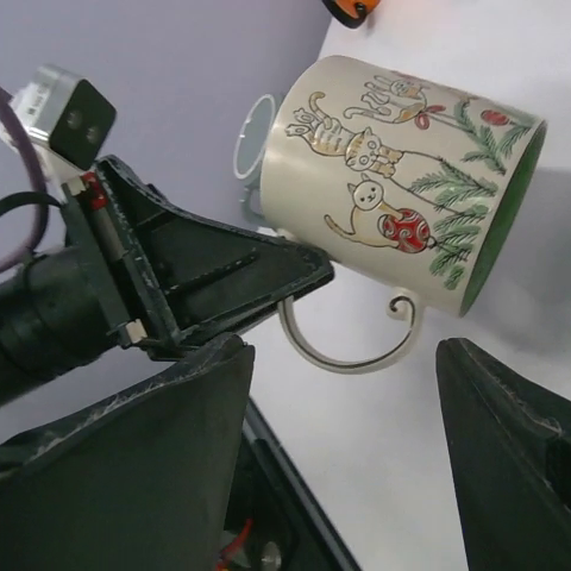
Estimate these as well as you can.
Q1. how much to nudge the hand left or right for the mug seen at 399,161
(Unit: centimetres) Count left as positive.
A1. -2.2

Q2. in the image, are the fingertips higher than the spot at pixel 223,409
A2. yes

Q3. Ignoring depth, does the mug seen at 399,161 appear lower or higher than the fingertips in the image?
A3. higher

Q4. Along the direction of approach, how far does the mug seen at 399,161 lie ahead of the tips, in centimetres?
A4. 9.1

